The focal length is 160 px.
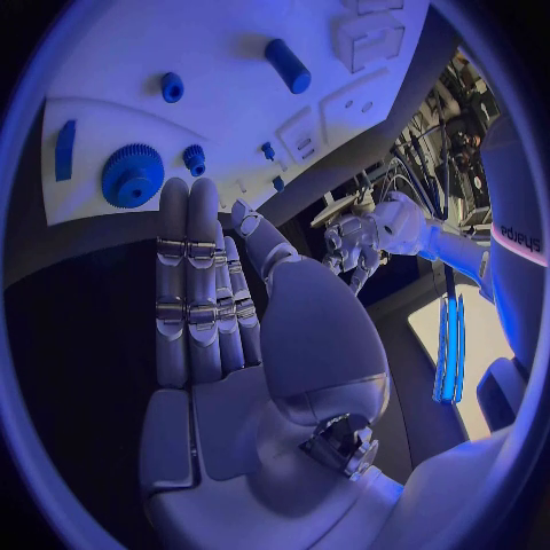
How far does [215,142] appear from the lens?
12.9 centimetres

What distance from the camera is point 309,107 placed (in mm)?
141

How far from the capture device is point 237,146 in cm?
15.4

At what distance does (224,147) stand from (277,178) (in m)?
0.153

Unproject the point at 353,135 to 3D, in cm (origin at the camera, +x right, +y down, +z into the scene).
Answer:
(17.0, -22.8, 23.9)

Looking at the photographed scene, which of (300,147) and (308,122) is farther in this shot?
(300,147)

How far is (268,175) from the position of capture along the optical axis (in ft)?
0.844

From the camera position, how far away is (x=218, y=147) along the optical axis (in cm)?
13.9

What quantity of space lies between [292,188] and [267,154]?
0.721 feet

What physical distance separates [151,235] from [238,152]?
0.567 feet

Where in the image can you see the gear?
[132,174]

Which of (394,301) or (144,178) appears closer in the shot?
(144,178)

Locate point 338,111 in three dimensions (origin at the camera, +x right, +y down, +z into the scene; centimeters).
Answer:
(9.4, -18.0, 15.4)

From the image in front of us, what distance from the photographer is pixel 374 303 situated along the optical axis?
252.3 centimetres

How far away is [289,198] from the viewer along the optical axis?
447 millimetres

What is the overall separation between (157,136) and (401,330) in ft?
8.541

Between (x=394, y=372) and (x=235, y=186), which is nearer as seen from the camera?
(x=235, y=186)

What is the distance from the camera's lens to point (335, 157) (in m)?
0.314
